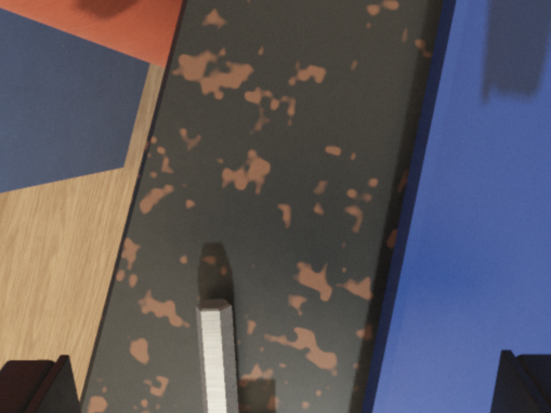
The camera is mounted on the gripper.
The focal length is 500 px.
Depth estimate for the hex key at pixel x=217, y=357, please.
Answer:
around 134 mm
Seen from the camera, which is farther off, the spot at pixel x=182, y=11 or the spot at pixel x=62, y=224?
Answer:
the spot at pixel x=62, y=224
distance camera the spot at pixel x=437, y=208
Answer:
around 128 mm
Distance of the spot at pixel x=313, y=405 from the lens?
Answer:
around 143 mm
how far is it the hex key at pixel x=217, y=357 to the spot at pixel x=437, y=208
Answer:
around 70 mm
